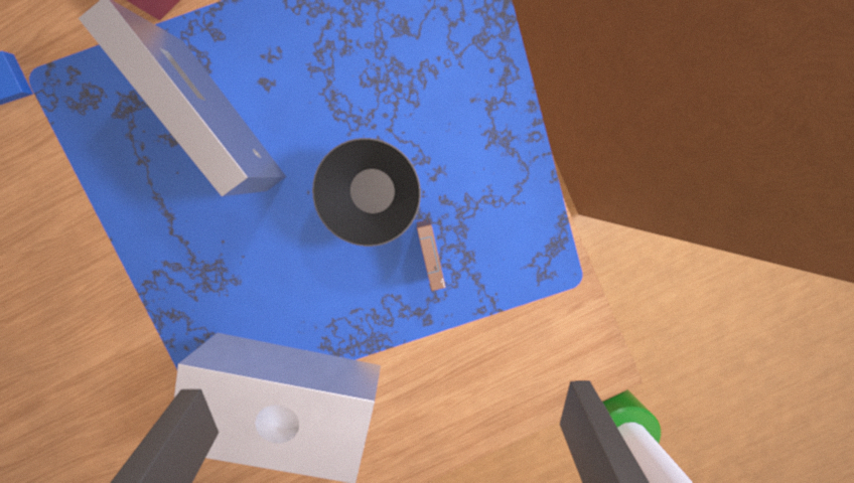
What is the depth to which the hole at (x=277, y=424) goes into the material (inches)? 0.9 inches
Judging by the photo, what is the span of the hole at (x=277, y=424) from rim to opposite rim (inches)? 1.9 inches
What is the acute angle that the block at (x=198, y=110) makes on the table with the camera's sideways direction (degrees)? 55 degrees
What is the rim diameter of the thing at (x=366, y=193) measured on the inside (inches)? 4.2 inches
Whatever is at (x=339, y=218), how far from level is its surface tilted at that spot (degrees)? 60 degrees
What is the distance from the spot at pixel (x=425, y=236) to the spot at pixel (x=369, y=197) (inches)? 3.4 inches
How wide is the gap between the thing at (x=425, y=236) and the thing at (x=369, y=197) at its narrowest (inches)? 0.4 inches
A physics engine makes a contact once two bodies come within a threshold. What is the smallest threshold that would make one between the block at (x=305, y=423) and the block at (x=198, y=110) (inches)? 7.4 inches
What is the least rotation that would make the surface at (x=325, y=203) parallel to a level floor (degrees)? 60 degrees
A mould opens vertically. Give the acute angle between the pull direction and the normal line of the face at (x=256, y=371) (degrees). 90 degrees
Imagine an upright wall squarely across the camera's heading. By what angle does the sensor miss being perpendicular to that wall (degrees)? 11 degrees
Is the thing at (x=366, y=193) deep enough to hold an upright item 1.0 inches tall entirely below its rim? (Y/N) Y
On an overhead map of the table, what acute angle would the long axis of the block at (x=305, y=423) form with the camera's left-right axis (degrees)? 13 degrees
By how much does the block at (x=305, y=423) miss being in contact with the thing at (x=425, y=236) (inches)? 5.2 inches
